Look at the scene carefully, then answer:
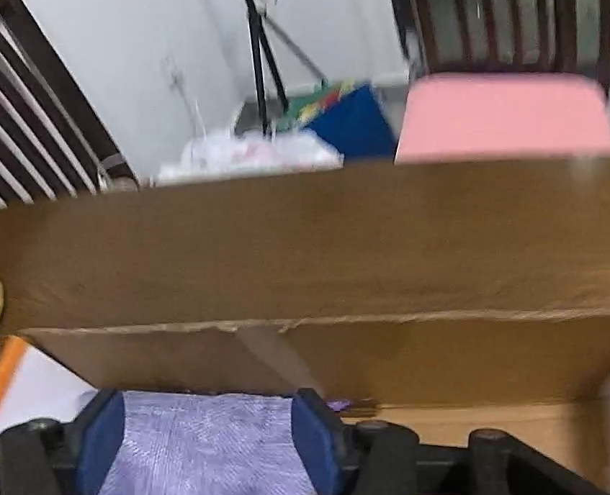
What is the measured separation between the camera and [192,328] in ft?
0.79

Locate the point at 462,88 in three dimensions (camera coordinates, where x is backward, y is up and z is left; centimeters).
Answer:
(-89.0, 27.7, -28.5)

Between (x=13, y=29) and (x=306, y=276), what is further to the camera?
(x=13, y=29)

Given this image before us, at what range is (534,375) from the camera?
0.23m

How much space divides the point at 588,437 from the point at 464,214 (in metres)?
0.17

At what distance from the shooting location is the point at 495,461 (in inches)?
3.26

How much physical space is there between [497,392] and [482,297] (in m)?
0.07

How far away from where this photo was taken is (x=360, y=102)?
138.2 centimetres

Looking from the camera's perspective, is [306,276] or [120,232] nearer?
[306,276]

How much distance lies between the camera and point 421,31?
35.77 inches

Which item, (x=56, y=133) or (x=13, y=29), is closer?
(x=13, y=29)

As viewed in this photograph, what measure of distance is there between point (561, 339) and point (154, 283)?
0.28 m

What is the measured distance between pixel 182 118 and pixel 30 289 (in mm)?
1145

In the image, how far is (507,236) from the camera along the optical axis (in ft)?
1.08

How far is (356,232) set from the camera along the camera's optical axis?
1.193 ft

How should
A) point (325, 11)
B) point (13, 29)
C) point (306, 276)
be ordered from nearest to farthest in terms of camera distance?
point (306, 276), point (13, 29), point (325, 11)

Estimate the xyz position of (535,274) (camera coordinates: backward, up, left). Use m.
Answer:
(-0.305, -0.015, -0.141)

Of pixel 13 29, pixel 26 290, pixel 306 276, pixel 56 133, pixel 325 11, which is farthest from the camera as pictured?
pixel 325 11

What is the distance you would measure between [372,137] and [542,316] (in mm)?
1232

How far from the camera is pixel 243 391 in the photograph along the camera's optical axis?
0.27m

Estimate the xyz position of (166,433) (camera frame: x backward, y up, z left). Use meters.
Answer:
(-0.242, -0.090, 0.065)

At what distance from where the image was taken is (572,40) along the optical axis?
1.00 m

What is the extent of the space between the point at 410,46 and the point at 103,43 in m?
1.02
